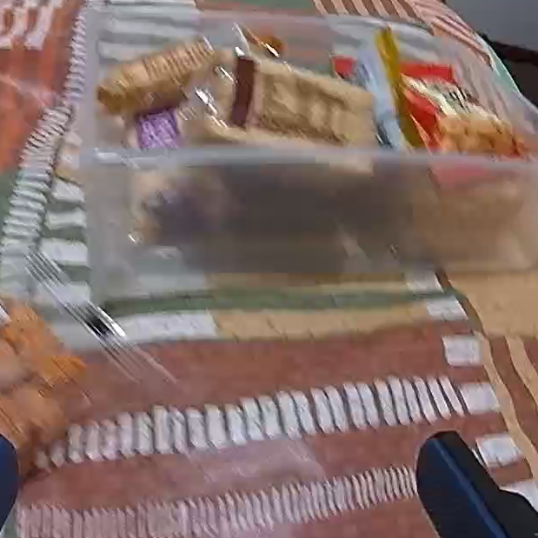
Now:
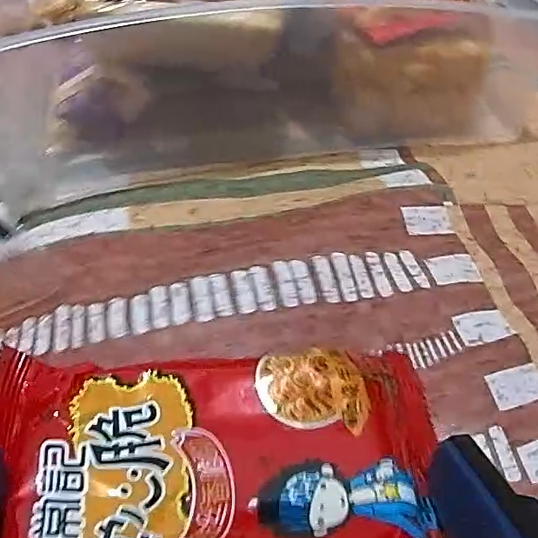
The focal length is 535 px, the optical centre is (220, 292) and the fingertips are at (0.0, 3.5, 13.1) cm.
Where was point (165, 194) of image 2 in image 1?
[244, 301]
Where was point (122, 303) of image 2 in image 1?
[218, 412]
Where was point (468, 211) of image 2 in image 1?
[493, 343]
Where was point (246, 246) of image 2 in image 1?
[320, 365]
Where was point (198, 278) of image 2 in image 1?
[283, 394]
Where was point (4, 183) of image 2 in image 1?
[91, 268]
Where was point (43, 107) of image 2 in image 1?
[132, 198]
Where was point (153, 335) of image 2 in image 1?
[249, 446]
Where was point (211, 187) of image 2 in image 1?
[282, 298]
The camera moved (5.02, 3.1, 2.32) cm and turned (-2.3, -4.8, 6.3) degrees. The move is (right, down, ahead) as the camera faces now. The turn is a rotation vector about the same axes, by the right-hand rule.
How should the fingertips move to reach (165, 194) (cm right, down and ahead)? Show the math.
In image 1: (244, 301)
Lens distortion: small
Corrected for the turn = (244, 301) rotated by (2.3, 4.8, -6.3) degrees = (289, 274)
Disparity in x = 289 - 165 = 124 px
Pixels from centre = 289 - 220 = 69 px
Depth = (focal length * move right - pixels from centre * move ahead) / disparity = (535 * 5.02 - 69 * 2.32) / 124 = (2685.7 - 160.08) / 124 = 2525.62 / 124 = 20.4 cm
Right of the camera = (x - centre x) * depth / focal length = (165 - 220) * 20.4 / 535 = -2.1 cm
Down from the camera = (y - centre y) * depth / focal length = (194 - 292) * 20.4 / 535 = -3.7 cm
Offset = (right, down, depth) - fingertips = (-2.1, -3.7, 20.4) - (0.0, 3.5, 13.1) = (-2.1, -7.2, 7.3) cm
Would closing now pinch that exact spot? no
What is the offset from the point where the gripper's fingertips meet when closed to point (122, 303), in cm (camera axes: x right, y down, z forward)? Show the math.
In image 1: (218, 412)
Lens distortion: small
Corrected for the turn = (218, 412) rotated by (2.3, 4.8, -6.3) degrees = (275, 387)
Disparity in x = 275 - 122 = 153 px
Pixels from centre = 275 - 220 = 55 px
Depth = (focal length * move right - pixels from centre * move ahead) / disparity = (535 * 5.02 - 55 * 2.32) / 153 = (2685.7 - 127.6) / 153 = 2558.1 / 153 = 16.7 cm
Right of the camera = (x - centre x) * depth / focal length = (122 - 220) * 16.7 / 535 = -3.1 cm
Down from the camera = (y - centre y) * depth / focal length = (303 - 292) * 16.7 / 535 = 0.3 cm
Offset = (right, down, depth) - fingertips = (-3.1, 0.3, 16.7) - (0.0, 3.5, 13.1) = (-3.1, -3.2, 3.6) cm
Would closing now pinch that exact spot? no
